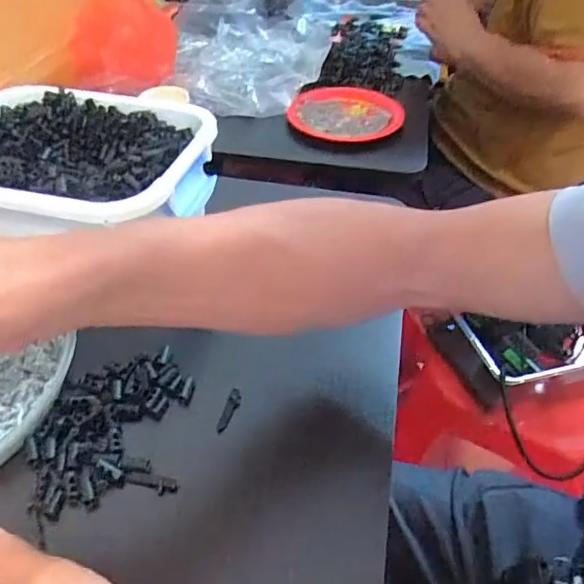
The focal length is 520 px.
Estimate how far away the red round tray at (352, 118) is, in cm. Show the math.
Edges: (285, 114), (405, 114)
True span ≈ 17.6 cm
Span in the image = 405 − 285 = 120 px
Distance = focal length × true span / span in the image = 520 × 17.6 / 120 = 76.3 cm
